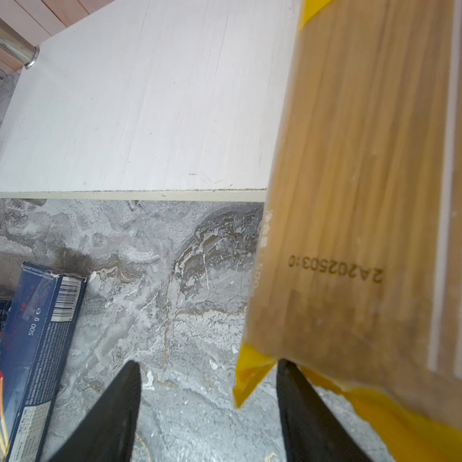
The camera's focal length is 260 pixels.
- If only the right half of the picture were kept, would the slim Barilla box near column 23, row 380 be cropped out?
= yes
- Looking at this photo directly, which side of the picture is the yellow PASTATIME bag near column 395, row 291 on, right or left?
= right
